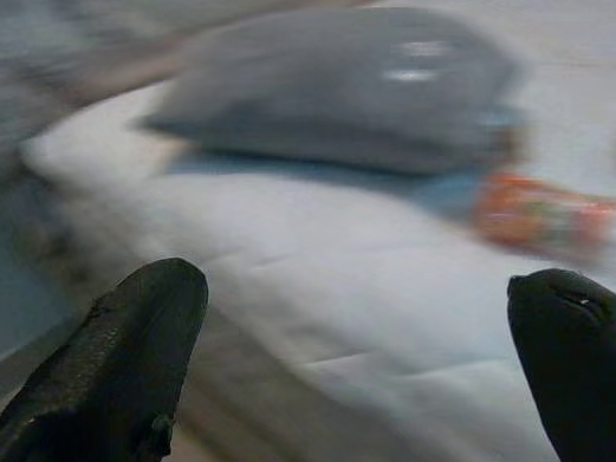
### What depth does the camera see the pillow @ (x=350, y=84) at (m)? Not visible? Then just say "n/a".
0.492 m

